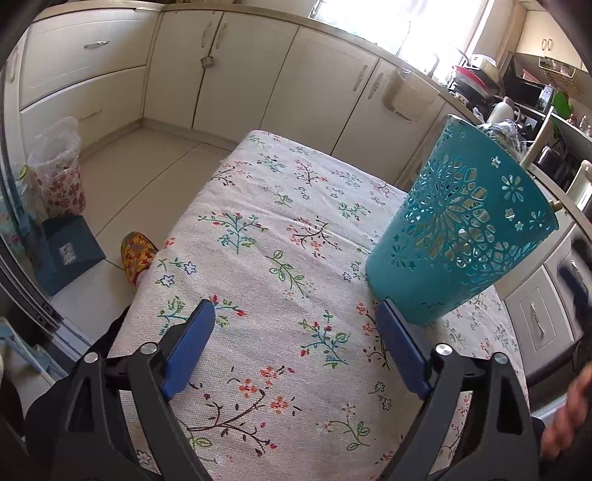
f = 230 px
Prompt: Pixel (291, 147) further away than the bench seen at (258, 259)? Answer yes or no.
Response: yes

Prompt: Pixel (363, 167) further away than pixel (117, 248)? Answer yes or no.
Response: yes

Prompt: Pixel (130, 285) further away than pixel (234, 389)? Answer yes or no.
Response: yes

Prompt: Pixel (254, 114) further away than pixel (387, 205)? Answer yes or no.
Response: yes

